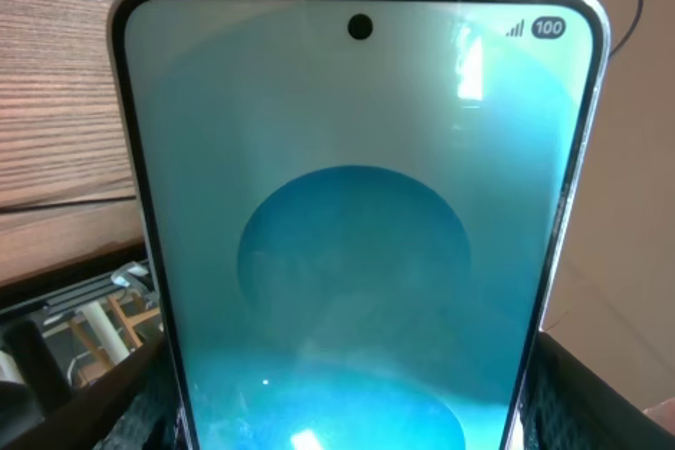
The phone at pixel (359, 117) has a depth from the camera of 7.0cm.
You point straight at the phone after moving 0.2cm to the right and 5.2cm up.
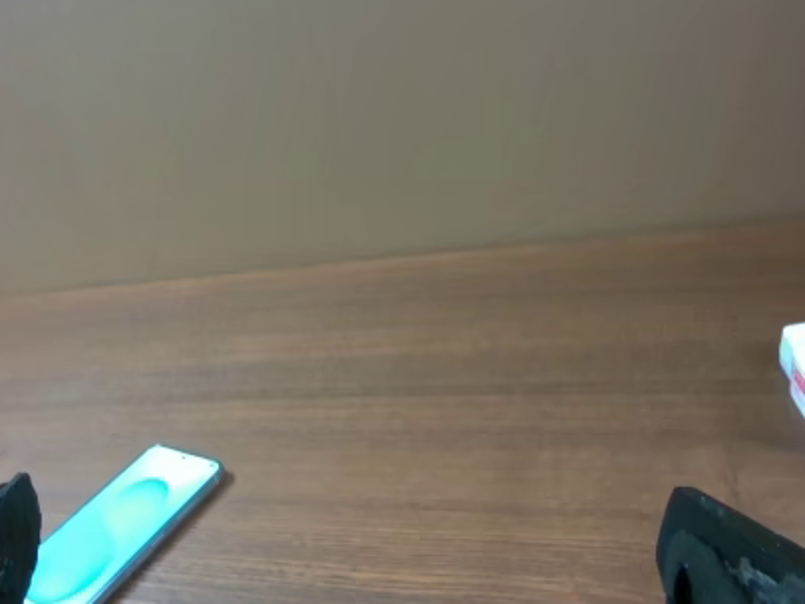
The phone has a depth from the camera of 35.3cm.
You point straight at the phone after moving 14.0cm to the left and 21.1cm down.
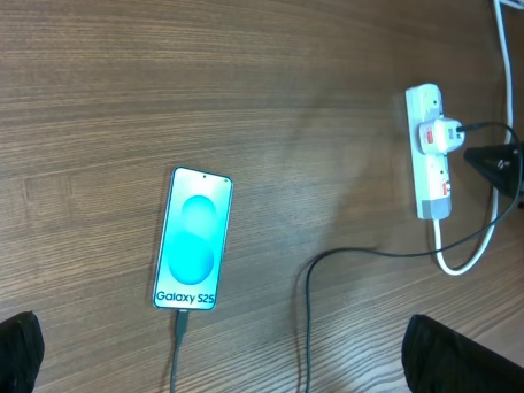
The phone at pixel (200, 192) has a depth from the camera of 39.5cm.
